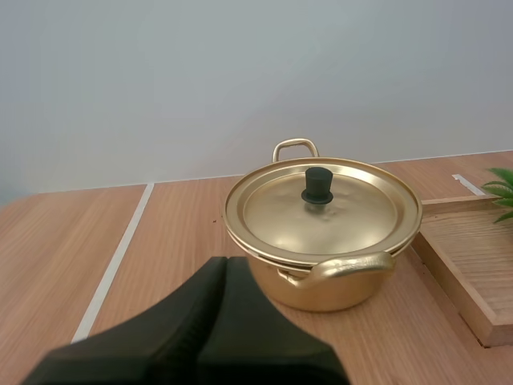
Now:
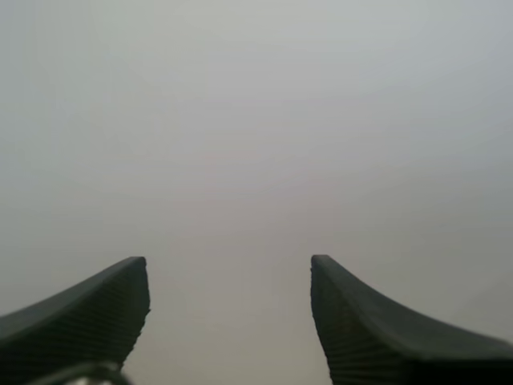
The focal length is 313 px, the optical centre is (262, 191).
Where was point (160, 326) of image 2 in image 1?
out of view
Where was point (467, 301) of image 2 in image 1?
out of view
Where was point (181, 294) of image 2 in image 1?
out of view
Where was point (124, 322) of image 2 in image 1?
on the gripper
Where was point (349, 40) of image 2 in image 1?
out of view
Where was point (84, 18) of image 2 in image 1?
out of view
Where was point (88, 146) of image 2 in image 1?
out of view
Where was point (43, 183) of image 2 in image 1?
out of view
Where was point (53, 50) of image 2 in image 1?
out of view
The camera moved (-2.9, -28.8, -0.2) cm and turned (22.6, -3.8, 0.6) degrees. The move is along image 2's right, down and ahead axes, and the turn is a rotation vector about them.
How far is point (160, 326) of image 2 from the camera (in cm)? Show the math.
Same point in image 1: out of view, so can't triangulate
Depth by eye ≈ 40.2 cm
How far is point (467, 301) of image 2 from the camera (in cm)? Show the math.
Same point in image 1: out of view, so can't triangulate
Depth by eye ≈ 40.3 cm
